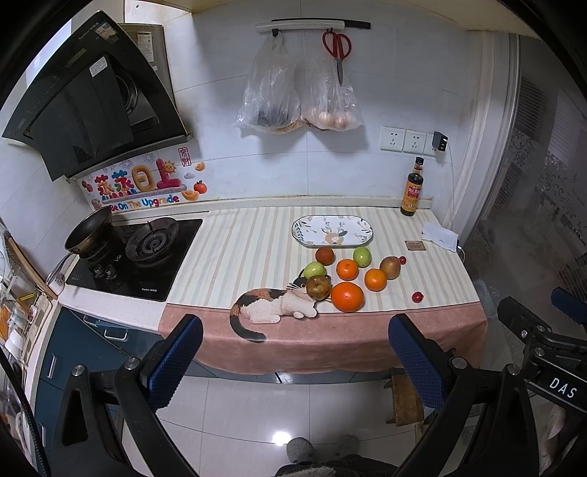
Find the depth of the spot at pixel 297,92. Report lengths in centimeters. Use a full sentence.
The spot at pixel 297,92 is at a depth of 54.7 centimeters.
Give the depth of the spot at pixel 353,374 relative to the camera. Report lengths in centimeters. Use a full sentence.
The camera is separated from the spot at pixel 353,374 by 89.7 centimeters.
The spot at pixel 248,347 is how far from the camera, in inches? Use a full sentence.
From the lens, the spot at pixel 248,347 is about 20.6 inches away.
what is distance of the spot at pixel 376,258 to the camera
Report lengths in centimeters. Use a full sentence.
From where the picture was taken, the spot at pixel 376,258 is about 67.5 centimeters away.
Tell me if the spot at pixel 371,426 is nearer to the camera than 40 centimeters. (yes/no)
no
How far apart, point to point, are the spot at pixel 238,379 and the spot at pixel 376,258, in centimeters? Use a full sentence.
The vector from the spot at pixel 238,379 to the spot at pixel 376,258 has a length of 97.5 centimeters.
